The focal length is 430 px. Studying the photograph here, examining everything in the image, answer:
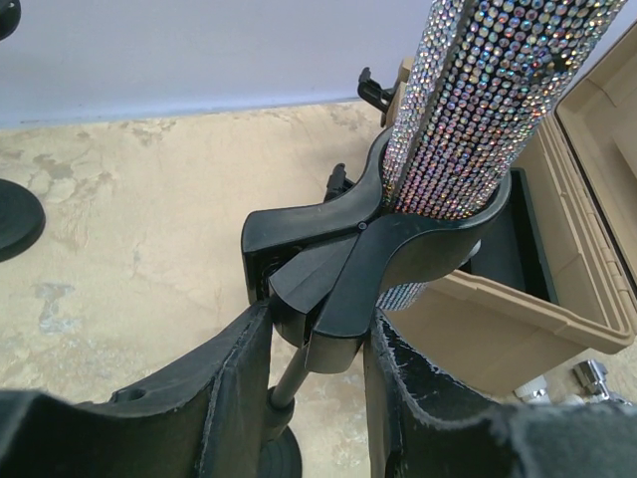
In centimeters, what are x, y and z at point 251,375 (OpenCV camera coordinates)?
(-1.6, 3.4, 10.6)

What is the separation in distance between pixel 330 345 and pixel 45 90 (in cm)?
59.4

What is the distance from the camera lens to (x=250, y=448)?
4.19 inches

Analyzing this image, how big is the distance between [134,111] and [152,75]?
5.7cm

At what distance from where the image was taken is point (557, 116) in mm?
638

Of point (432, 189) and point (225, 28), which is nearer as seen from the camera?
point (432, 189)

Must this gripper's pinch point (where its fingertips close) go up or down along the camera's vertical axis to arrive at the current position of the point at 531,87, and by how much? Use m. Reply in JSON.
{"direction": "up", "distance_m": 0.060}

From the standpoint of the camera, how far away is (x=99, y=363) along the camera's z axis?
380mm

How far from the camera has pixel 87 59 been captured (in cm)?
55.2

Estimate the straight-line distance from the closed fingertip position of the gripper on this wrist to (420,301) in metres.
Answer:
0.24

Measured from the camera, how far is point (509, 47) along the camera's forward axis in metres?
0.09

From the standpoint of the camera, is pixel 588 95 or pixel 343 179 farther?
pixel 588 95

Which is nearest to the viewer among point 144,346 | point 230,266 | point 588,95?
point 144,346

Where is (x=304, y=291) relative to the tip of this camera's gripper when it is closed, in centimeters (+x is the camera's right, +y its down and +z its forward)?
(-0.4, -1.1, -2.8)

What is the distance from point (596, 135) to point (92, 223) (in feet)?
2.16

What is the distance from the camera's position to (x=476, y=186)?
12.2 cm

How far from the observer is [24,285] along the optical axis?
409 mm

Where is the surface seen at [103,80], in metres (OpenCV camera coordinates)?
(-0.284, -0.210, 0.580)

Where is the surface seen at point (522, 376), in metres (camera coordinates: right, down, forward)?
(0.215, 0.146, 0.436)

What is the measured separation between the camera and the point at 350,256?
123 millimetres

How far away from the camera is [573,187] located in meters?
0.51

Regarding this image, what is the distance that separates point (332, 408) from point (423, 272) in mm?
317

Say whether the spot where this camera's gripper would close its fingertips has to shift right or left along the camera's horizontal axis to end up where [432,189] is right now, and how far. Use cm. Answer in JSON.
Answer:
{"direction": "right", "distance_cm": 3.3}

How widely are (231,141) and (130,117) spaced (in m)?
0.14

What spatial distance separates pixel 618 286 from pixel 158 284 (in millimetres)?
459

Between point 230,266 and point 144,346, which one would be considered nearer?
point 144,346

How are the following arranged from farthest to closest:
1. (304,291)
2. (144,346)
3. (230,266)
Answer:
(230,266) > (144,346) > (304,291)
